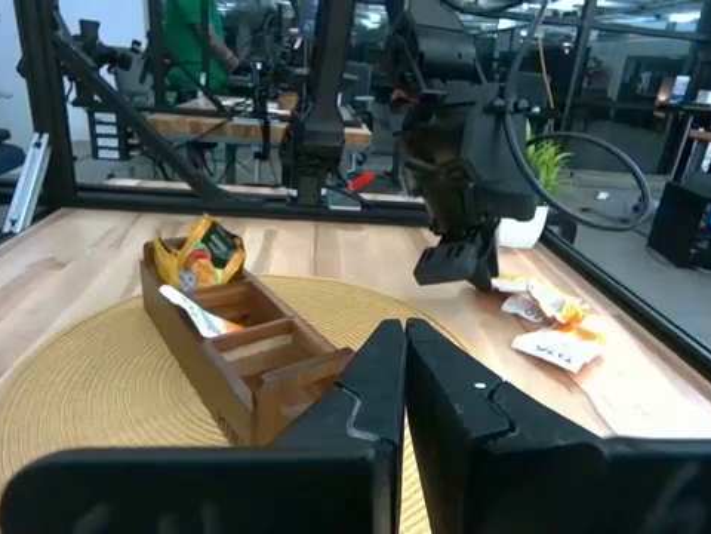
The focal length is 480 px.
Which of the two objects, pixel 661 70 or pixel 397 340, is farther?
pixel 661 70

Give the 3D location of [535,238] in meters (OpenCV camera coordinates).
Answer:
(0.257, -0.041, 0.681)

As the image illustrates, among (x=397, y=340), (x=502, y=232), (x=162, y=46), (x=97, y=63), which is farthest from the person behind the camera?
(x=162, y=46)

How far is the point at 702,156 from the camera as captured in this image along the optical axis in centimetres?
336.5

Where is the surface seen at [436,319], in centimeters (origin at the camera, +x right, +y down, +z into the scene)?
(7.9, 5.1, 46.7)

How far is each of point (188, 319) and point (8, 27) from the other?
354.5 cm

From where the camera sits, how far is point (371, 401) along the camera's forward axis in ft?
0.224

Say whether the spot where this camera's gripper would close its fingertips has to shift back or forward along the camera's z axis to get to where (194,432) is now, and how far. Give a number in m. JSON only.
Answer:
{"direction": "forward", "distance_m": 0.197}

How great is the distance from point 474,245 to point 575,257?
260mm

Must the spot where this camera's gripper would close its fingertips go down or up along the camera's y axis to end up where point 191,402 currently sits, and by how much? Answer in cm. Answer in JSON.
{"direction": "down", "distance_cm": 7.4}

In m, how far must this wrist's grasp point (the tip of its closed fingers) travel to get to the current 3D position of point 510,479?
0.057

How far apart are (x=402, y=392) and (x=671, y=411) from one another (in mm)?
383

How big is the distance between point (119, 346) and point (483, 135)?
339 mm

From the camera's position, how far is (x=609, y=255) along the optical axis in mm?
3039

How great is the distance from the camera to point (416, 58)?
0.404 metres

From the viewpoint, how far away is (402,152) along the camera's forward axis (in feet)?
1.499

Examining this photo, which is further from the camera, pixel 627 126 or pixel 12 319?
pixel 627 126

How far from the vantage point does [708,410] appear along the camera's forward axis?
36.5cm

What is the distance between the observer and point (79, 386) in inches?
13.36

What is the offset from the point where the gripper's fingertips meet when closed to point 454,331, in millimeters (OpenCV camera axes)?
(79, 42, 339)

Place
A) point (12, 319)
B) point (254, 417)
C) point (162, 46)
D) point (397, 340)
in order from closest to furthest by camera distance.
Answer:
point (397, 340) < point (254, 417) < point (12, 319) < point (162, 46)

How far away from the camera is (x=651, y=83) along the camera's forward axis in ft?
12.585

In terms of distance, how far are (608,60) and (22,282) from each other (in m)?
4.541

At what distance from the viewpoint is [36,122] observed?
659 mm

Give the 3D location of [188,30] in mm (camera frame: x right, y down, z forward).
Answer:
(-756, -1074, 2193)

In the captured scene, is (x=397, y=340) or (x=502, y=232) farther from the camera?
(x=502, y=232)

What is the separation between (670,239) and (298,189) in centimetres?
316.4
